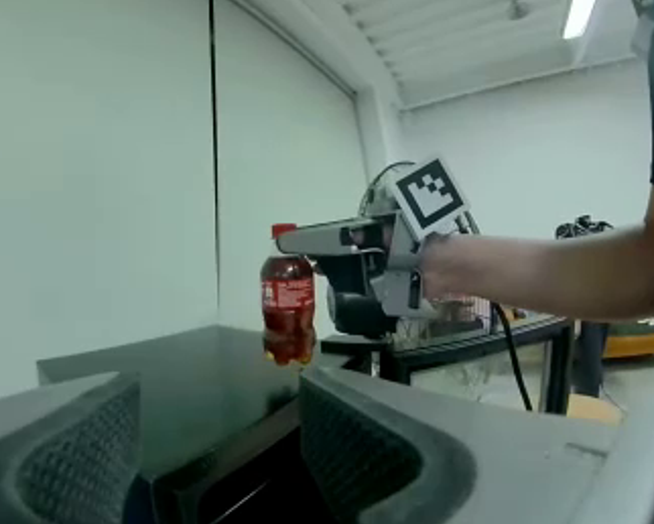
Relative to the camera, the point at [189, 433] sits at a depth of 21.9 cm.
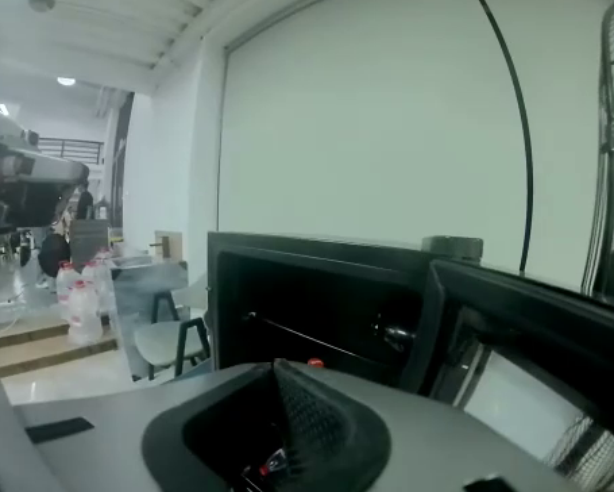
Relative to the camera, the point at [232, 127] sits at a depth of 127.9 cm.
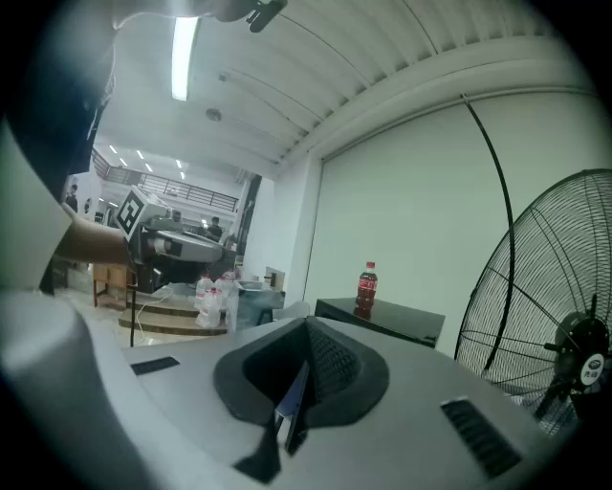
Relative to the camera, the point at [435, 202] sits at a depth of 74.2 cm.
